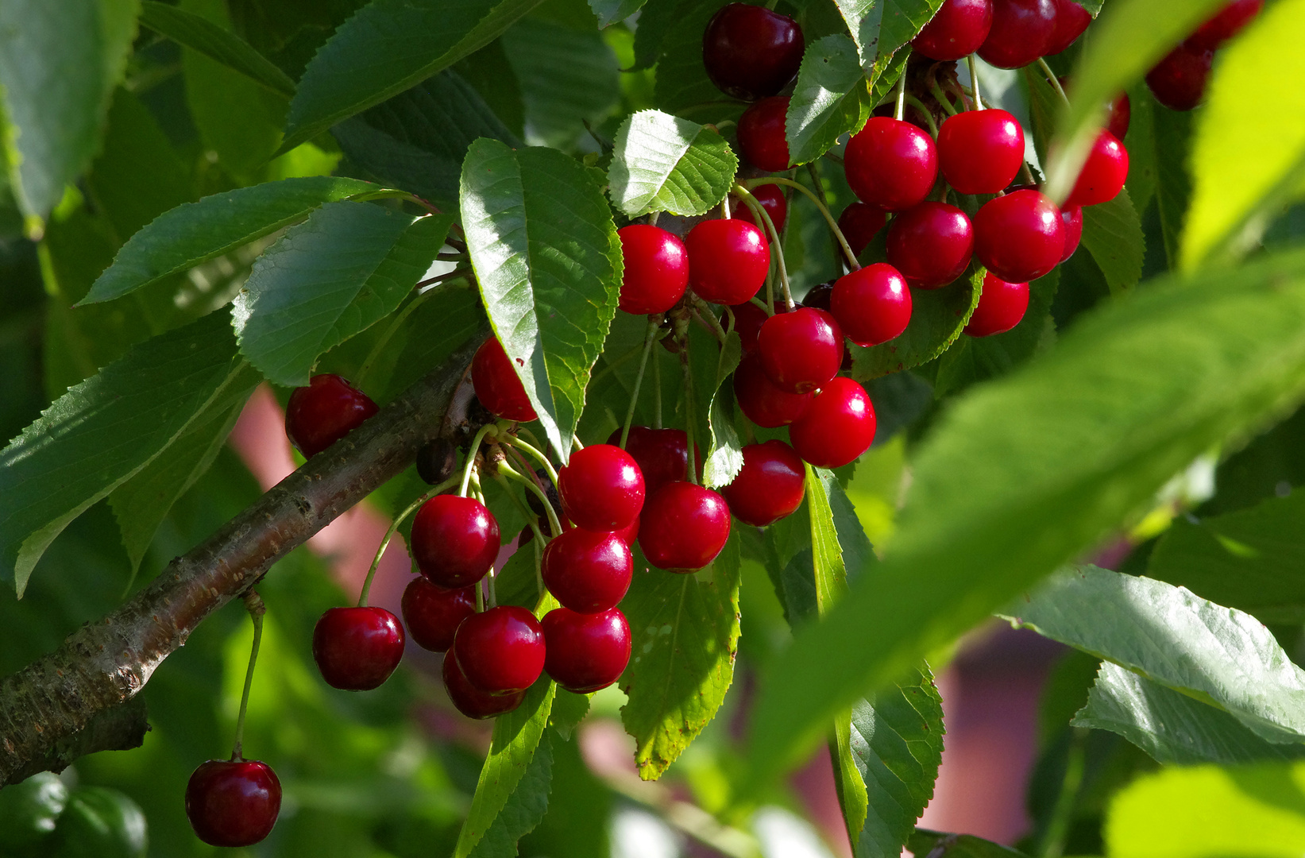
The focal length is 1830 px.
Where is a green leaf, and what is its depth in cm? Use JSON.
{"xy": [543, 271], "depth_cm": 38.1}
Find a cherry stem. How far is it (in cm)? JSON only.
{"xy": [253, 659], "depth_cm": 43.5}
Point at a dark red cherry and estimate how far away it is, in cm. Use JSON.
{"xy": [233, 802], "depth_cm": 43.9}
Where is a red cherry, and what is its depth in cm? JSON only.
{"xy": [684, 527], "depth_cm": 41.7}
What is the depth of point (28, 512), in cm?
40.2
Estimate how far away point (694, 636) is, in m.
0.448
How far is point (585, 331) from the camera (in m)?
0.372
